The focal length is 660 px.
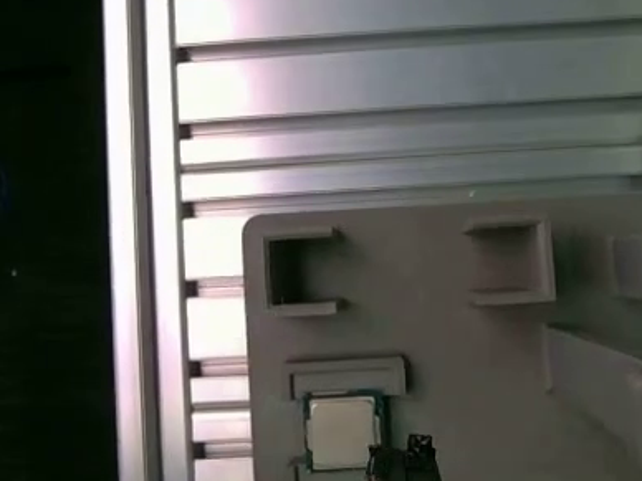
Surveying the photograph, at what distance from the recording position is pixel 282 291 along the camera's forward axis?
302 millimetres

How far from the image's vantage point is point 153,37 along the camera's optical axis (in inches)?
13.38

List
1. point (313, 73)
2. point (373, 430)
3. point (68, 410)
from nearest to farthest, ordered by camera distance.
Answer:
point (373, 430)
point (313, 73)
point (68, 410)

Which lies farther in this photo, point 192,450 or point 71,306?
point 71,306

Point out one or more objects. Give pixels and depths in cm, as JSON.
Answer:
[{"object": "ribbed aluminium slat table", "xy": [498, 61], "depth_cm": 32.3}, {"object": "cpu", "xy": [336, 430], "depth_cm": 30.6}, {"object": "matte grey moulded fixture plate", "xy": [498, 359], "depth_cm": 31.3}]

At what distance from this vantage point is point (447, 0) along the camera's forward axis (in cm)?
32.6

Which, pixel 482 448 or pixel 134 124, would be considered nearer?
pixel 482 448

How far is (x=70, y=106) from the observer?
1.243 meters

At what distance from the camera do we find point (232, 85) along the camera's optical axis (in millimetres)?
336

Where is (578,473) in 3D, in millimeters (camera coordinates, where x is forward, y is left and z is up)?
(308, -123, -112)

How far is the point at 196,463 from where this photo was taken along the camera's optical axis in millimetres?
332

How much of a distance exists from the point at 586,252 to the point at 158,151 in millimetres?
220

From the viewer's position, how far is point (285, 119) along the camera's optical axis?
0.334 meters

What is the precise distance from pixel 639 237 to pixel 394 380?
127 mm

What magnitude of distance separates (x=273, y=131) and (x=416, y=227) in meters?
0.087

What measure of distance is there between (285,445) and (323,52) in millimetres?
196

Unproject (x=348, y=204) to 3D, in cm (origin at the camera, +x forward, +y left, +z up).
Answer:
(32.9, -1.4, 1.8)

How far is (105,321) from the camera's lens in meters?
1.227
